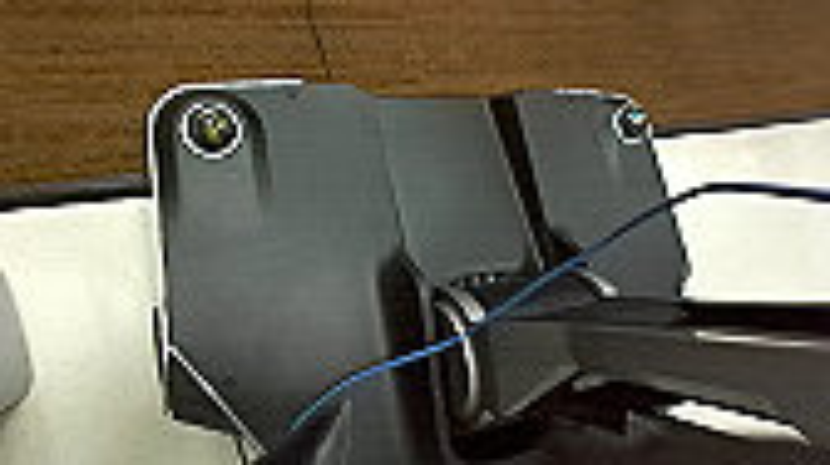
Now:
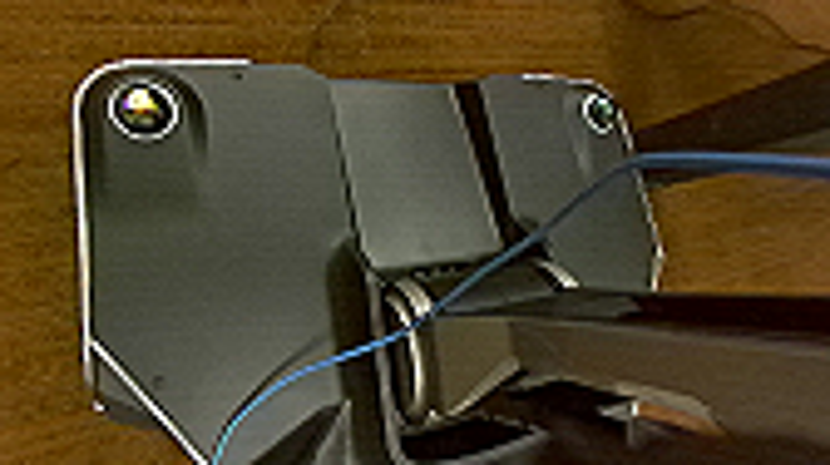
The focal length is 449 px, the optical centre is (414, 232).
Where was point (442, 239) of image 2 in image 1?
[481, 248]
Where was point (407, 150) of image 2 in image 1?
[446, 163]
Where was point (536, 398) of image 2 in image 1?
[591, 398]
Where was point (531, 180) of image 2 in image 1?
[565, 190]
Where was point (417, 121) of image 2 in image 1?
[455, 134]
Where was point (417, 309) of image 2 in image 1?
[471, 316]
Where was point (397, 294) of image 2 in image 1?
[450, 302]
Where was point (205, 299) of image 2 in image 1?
[268, 306]
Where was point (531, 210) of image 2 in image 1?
[565, 219]
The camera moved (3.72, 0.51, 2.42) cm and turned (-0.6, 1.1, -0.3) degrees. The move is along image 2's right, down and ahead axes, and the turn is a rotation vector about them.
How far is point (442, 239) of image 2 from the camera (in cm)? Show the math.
Match in image 1: (481, 248)
Lens distortion: small
With the camera's turn undone = (481, 248) rotated by (0.6, -1.1, 0.3) degrees = (472, 244)
Parallax in x = 472 - 442 = 30 px
Pixels from centre = 472 - 414 = 58 px
Depth = (focal length × move right - pixels from centre × move ahead) / parallax = (449 × 3.72 - 58 × 2.42) / 30 = (1670.28 - 140.36) / 30 = 1529.92 / 30 = 51.0 cm
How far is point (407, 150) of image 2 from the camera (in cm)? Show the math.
Match in image 1: (446, 163)
Lens distortion: small
With the camera's turn undone = (446, 163) rotated by (0.6, -1.1, 0.3) degrees = (438, 158)
Parallax in x = 438 - 407 = 31 px
Pixels from centre = 438 - 414 = 24 px
Depth = (focal length × move right - pixels from centre × move ahead) / parallax = (449 × 3.72 - 24 × 2.42) / 31 = (1670.28 - 58.08) / 31 = 1612.2 / 31 = 52.0 cm
